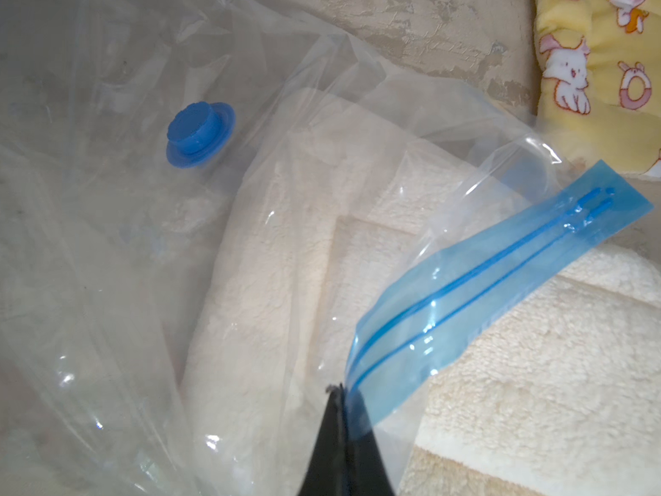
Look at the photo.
Q: Under 0.4 metres from the camera, the valve cap at column 200, row 134? Return a boolean.
A: True
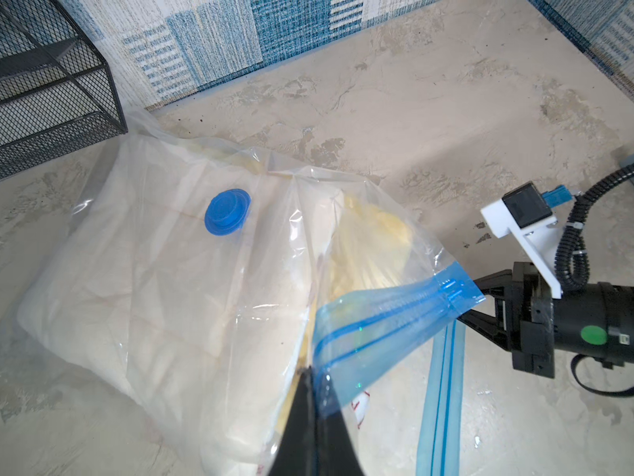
Q: Under 0.23 metres from the camera, the point at column 474, row 95? Return a boolean.
A: False
